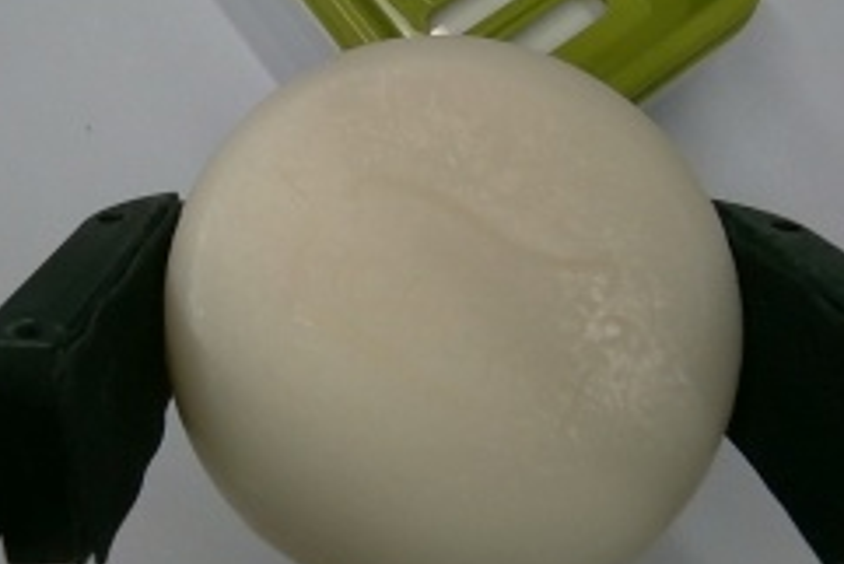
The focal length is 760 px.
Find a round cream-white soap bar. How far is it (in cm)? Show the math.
Location: (457, 327)
Opposite edges: (169, 322), (737, 322)
Apparent size = 737 - 169 = 568 px
True size ≈ 5.8 cm
Depth = focal length × true size / apparent size = 760 × 5.8 / 568 = 7.8 cm
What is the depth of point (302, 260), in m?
0.075
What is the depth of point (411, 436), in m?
0.070
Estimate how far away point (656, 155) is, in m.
0.080
